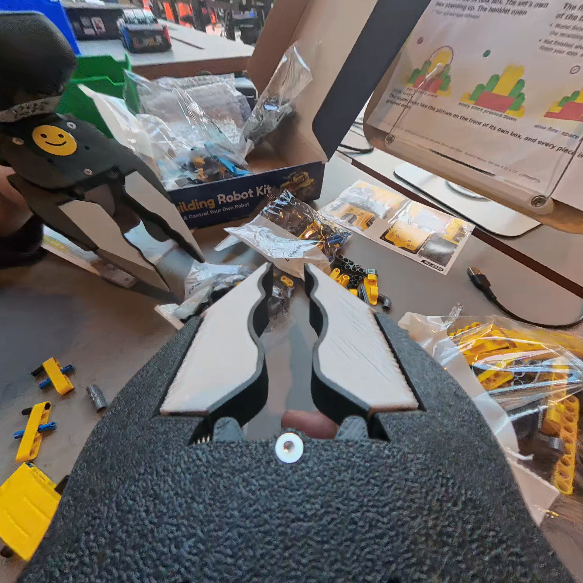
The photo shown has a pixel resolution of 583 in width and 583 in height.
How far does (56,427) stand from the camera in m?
0.188

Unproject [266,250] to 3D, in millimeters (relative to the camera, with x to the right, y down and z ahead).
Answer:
(-27, -45, 268)

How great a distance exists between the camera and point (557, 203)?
0.841ft

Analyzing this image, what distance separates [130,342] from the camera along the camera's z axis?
0.232m

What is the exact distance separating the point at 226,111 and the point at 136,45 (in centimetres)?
48.9

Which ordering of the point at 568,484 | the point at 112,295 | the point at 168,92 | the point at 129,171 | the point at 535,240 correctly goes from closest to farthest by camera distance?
the point at 568,484 < the point at 129,171 < the point at 112,295 < the point at 535,240 < the point at 168,92

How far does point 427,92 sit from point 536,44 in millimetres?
102

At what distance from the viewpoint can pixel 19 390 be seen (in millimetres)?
204

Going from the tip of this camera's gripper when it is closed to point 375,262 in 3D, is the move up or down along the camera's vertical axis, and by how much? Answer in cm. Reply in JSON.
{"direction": "up", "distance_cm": 2.1}

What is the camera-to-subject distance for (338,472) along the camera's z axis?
1.88 inches

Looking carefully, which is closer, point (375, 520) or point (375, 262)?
point (375, 520)

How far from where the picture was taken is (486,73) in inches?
11.07

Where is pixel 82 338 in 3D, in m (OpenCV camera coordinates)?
(-0.200, 0.045, 0.234)

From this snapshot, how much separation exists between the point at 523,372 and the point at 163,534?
0.231m

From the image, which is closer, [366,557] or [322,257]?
[366,557]

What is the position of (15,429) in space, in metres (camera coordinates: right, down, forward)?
(-0.210, 0.105, 0.186)

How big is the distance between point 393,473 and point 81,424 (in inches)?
9.43

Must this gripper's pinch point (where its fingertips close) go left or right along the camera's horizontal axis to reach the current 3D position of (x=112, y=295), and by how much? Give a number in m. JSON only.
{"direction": "left", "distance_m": 0.195}

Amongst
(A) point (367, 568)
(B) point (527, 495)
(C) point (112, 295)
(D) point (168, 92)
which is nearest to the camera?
(A) point (367, 568)

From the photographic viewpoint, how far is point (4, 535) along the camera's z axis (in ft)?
0.459

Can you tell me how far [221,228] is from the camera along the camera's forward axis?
0.339m

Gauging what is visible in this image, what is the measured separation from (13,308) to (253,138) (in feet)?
1.301

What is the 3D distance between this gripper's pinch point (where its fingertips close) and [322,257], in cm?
12.3

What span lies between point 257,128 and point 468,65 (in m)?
0.294

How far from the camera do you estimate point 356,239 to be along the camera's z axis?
0.328 m

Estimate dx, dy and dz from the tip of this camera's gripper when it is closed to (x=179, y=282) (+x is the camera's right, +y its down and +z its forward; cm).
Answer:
(-12.7, 0.3, 12.5)
